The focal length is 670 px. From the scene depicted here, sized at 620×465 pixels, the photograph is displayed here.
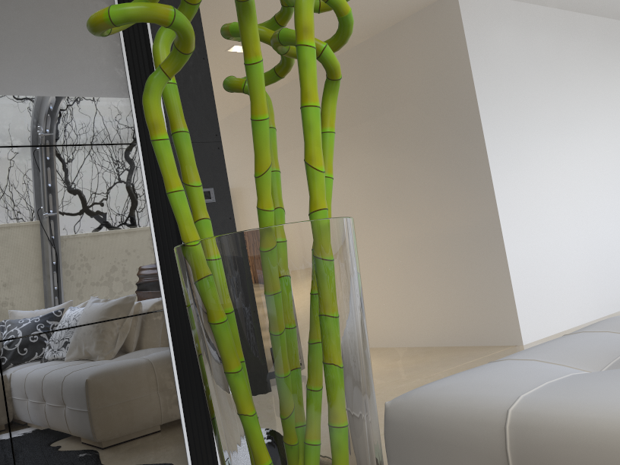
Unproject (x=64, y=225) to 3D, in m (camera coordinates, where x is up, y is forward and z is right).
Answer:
(0.03, 2.88, -1.04)

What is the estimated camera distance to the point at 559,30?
630 centimetres

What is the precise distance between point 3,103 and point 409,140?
3.88m

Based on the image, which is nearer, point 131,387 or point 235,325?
point 235,325

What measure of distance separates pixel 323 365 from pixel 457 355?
4.92 metres

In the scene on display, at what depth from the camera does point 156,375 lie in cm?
302

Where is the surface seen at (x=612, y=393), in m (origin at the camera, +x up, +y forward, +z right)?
(-0.38, 1.58, 0.71)

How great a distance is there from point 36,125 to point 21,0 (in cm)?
55

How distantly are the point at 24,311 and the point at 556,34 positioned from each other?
5.39 metres

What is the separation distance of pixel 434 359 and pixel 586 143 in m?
2.61

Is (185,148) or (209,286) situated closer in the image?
(209,286)

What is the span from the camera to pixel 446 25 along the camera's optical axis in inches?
219

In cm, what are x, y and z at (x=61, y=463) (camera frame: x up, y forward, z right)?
(-93, 273, -100)

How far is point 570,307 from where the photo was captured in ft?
18.8

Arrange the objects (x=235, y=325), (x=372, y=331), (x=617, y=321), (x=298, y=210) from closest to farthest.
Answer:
(x=235, y=325) < (x=617, y=321) < (x=372, y=331) < (x=298, y=210)

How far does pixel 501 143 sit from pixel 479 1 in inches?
48.2

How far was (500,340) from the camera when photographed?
5.45m

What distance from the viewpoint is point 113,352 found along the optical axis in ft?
9.59

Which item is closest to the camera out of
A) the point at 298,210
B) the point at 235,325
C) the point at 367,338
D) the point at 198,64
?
the point at 235,325

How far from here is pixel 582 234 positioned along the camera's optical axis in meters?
6.02

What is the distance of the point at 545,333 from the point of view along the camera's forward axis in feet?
18.0

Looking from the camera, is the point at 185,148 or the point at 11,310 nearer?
the point at 185,148

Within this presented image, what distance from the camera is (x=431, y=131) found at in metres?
5.79
